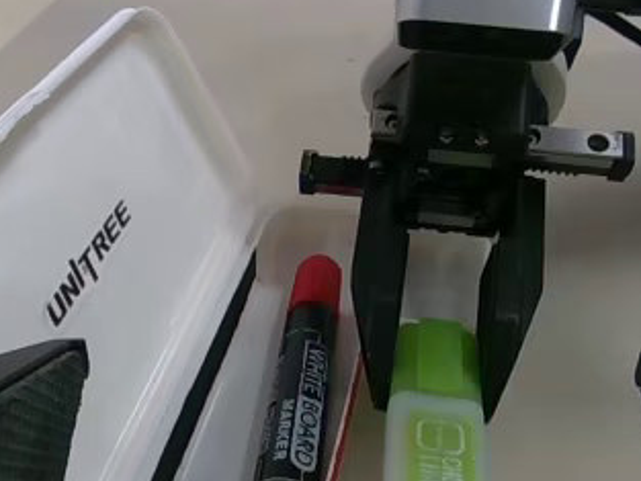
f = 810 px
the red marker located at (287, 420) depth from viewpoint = 23 centimeters
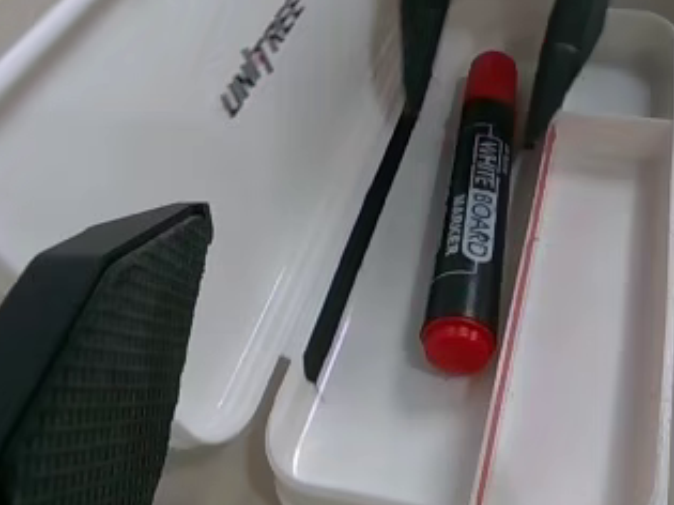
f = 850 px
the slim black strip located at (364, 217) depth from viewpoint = 25 centimeters
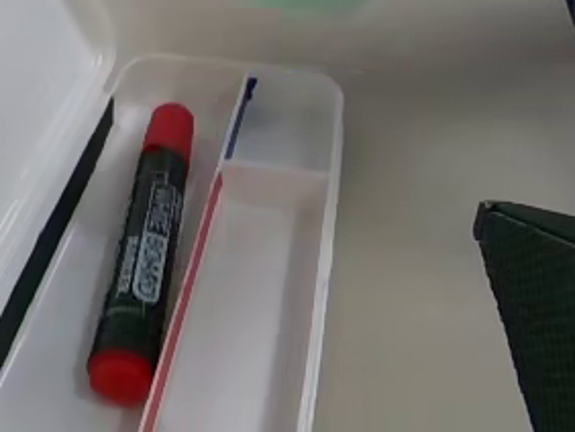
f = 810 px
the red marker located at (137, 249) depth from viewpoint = 24 centimeters
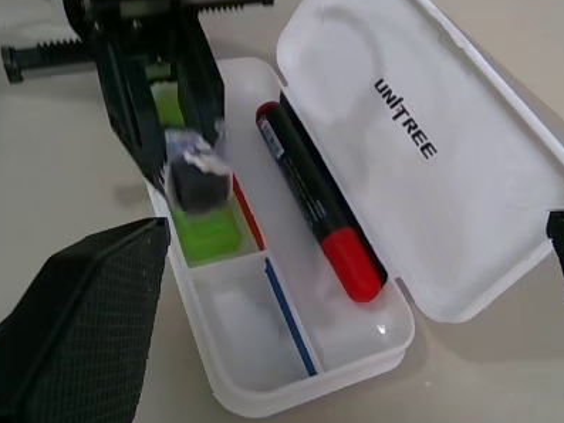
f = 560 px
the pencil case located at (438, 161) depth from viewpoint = 23 centimeters
